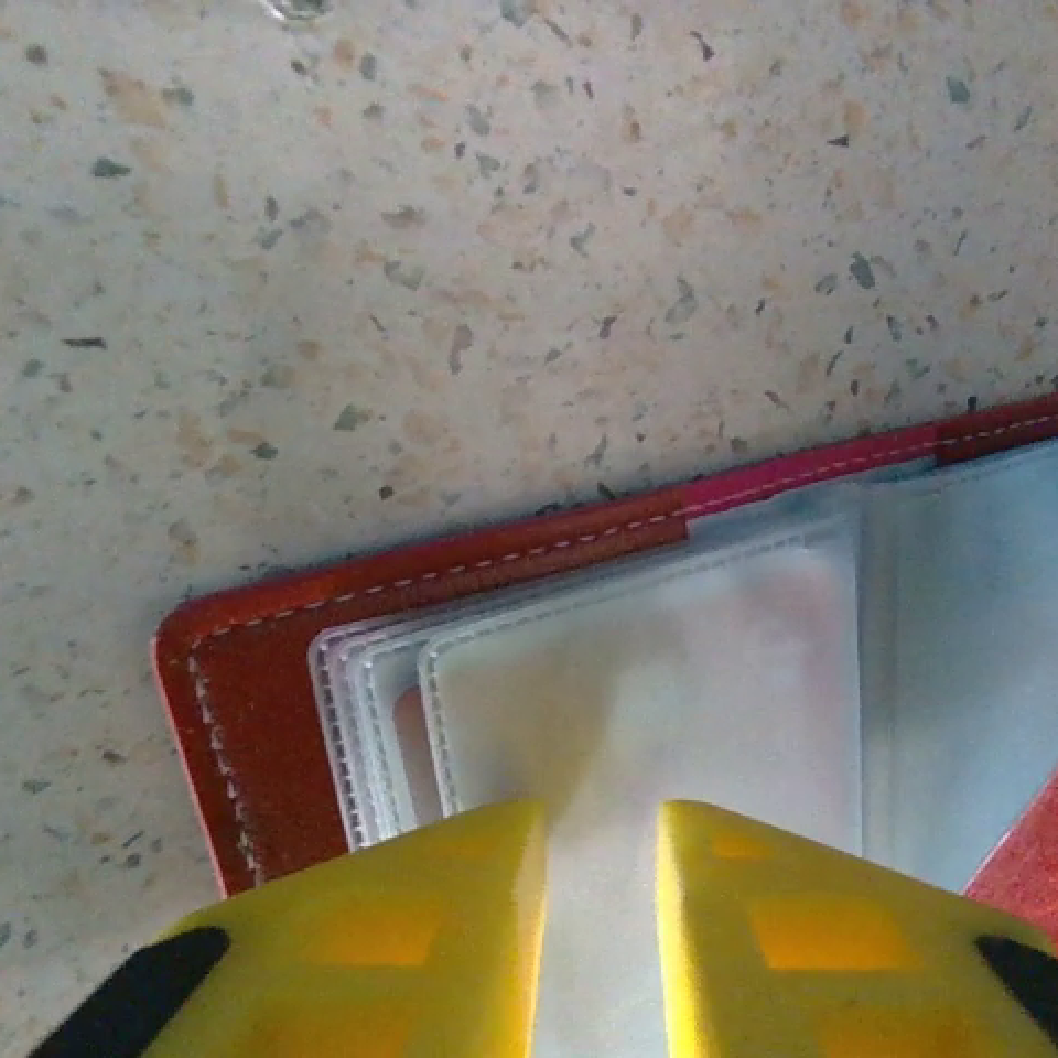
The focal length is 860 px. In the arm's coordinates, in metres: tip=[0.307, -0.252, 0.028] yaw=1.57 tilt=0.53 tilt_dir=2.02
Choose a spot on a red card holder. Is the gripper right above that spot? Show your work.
Red card holder: pixel (232, 651)
Spot straight below the gripper: (581, 821)
Offset right in the picture: about -0.034 m
Offset up in the picture: about 0.024 m
Picture right, in the arm's axes = (cos(yaw), sin(yaw)) = (cos(1.57), sin(1.57)) = (0.001, 1.000)
Picture up, in the arm's axes = (-sin(yaw), cos(yaw)) = (-1.000, 0.001)
Move = offset right * picture right + offset up * picture up = -0.034 * (0.001, 1.000) + 0.024 * (-1.000, 0.001) = (-0.024, -0.034) m
Goal = tip + move = (0.307, -0.252) + (-0.024, -0.034) = (0.283, -0.286) m
Distance to move = sqrt((-0.024)^2 + (-0.034)^2) = 0.042 m
Lined up (within 0.02 m)? 0.042 >= 0.02, so no
